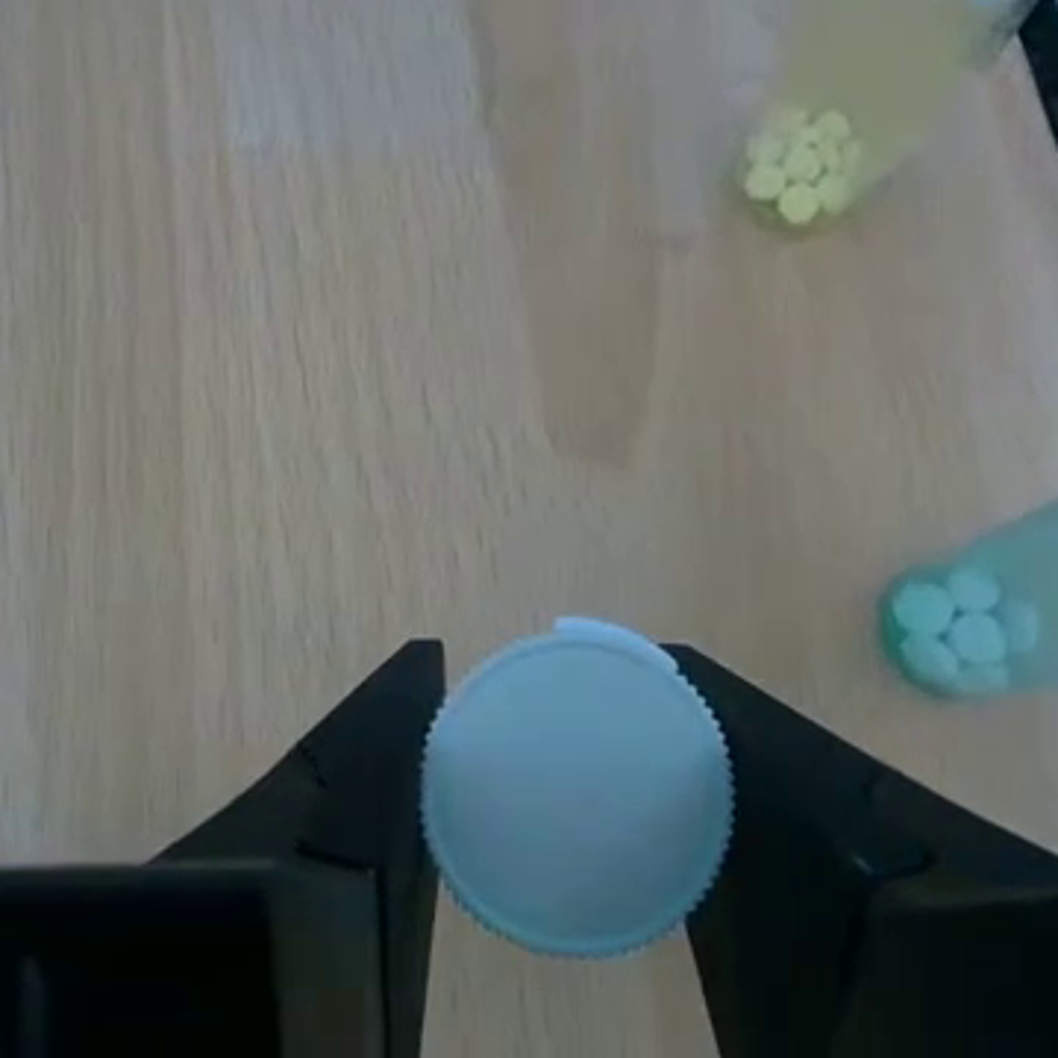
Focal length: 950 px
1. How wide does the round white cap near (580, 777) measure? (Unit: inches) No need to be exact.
About 1 inch.
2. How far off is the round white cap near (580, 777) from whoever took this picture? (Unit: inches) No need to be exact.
I'd say 3 inches.
